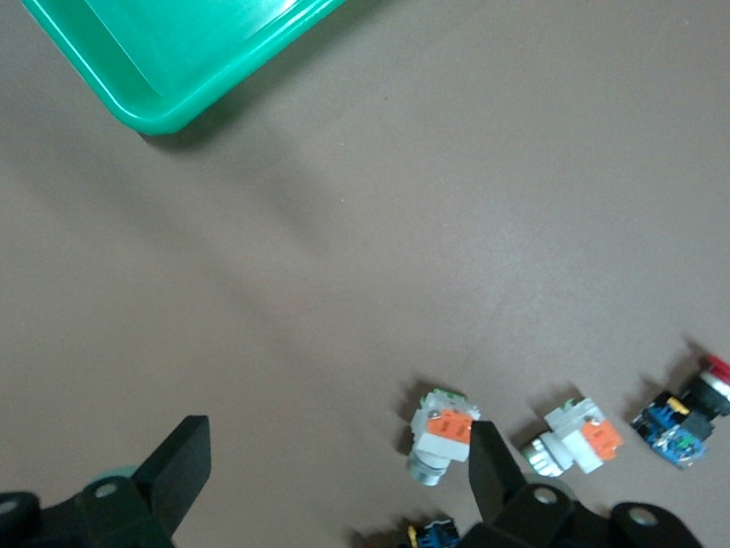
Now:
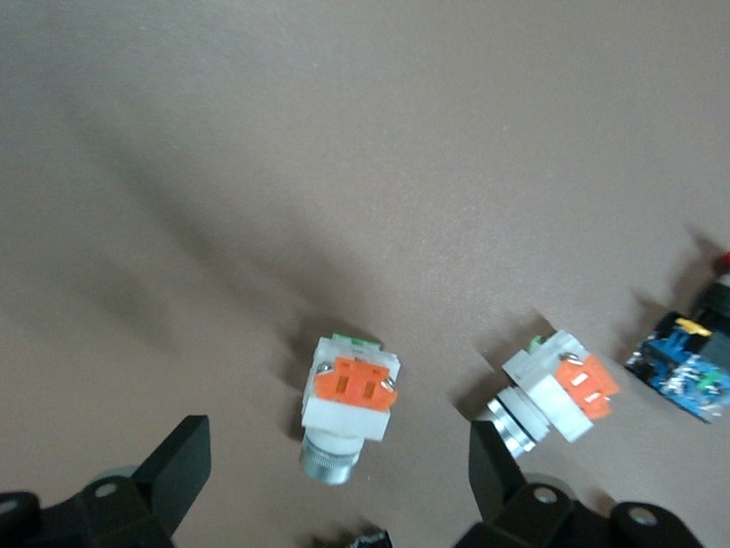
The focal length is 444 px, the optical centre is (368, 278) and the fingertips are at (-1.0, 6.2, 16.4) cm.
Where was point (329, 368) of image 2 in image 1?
[437, 415]
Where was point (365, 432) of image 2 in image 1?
[454, 455]
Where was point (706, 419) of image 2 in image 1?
[682, 467]
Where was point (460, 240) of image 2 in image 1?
[525, 335]
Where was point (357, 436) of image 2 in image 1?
[448, 458]
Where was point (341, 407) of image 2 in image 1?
[442, 439]
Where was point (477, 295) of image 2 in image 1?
[532, 369]
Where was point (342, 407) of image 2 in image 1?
[443, 439]
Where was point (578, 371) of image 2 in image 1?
[597, 429]
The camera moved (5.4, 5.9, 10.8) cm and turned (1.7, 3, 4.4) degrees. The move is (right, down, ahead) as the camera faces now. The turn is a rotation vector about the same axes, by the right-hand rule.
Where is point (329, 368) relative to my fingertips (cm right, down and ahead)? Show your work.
Match in image 1: (437, 415)
Lens distortion: small
With the camera's turn undone = (437, 415) rotated by (-1.7, -3, -4.4) degrees = (425, 424)
Shift in x = 425 − 329 = 96 px
Pixels from centre = 425 − 368 = 57 px
Depth = (focal length × move right − pixels from centre × move ahead) ÷ shift = (444 × 5.4 − 57 × 10.8) ÷ 96 = (2397.6 − 615.6) ÷ 96 = 1782 ÷ 96 = 18.6 cm
Right of the camera = (x − centre x) × depth ÷ focal length = (329 − 368) × 18.6 ÷ 444 = -1.6 cm
Down from the camera = (y − centre y) × depth ÷ focal length = (368 − 278) × 18.6 ÷ 444 = 3.8 cm
Offset = (right, down, depth) − fingertips = (-1.6, 3.8, 18.6) − (-1.0, 6.2, 16.4) = (-0.6, -2.4, 2.2) cm
Is that point where the fingertips would close? no
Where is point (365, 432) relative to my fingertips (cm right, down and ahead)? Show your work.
Match in image 1: (454, 455)
Lens distortion: small
With the camera's turn undone = (454, 455) rotated by (-1.7, -3, -4.4) degrees = (445, 462)
Shift in x = 445 − 365 = 80 px
Pixels from centre = 445 − 368 = 77 px
Depth = (focal length × move right − pixels from centre × move ahead) ÷ shift = (444 × 5.4 − 77 × 10.8) ÷ 80 = (2397.6 − 831.6) ÷ 80 = 1566 ÷ 80 = 19.6 cm
Right of the camera = (x − centre x) × depth ÷ focal length = (365 − 368) × 19.6 ÷ 444 = -0.1 cm
Down from the camera = (y − centre y) × depth ÷ focal length = (432 − 278) × 19.6 ÷ 444 = 6.8 cm
Offset = (right, down, depth) − fingertips = (-0.1, 6.8, 19.6) − (-1.0, 6.2, 16.4) = (0.9, 0.6, 3.2) cm
Is that point where the fingertips would close? no
